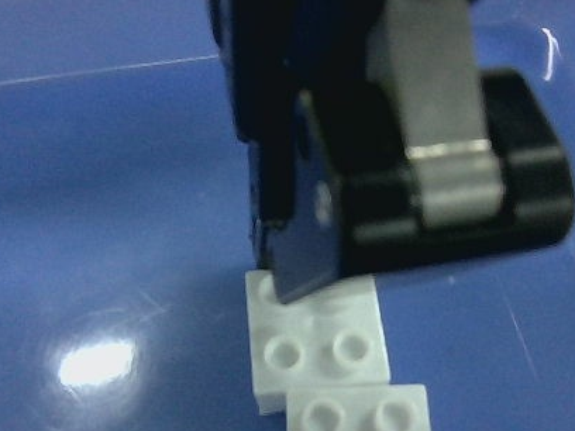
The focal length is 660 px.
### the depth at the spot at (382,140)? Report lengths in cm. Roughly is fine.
Roughly 7cm.

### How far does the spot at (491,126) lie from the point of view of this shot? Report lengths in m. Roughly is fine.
Roughly 0.07m.

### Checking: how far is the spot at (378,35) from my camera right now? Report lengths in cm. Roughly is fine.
Roughly 7cm.

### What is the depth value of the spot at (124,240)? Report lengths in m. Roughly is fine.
Roughly 0.19m.

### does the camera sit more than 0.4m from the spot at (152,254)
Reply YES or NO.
NO.

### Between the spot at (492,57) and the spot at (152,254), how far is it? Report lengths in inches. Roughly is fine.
Roughly 5in.

